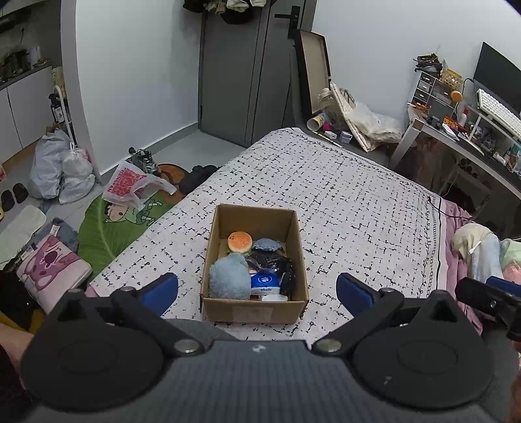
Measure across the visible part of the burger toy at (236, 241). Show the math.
Real size: about 5.1 cm
Edge pixels: (227, 240), (252, 243)
Size in the image = sqrt((252 - 227)^2 + (243 - 240)^2) = 25 px
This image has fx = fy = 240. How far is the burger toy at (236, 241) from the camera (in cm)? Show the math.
Depth = focal length * real size / size in the image = 240 * 5.1 / 25 = 49.0 cm
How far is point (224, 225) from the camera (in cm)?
49.6
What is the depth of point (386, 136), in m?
0.92
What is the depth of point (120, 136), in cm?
123.3
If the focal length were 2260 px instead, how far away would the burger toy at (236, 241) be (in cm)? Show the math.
Depth = focal length * real size / size in the image = 2260 * 5.1 / 25 = 461.0 cm
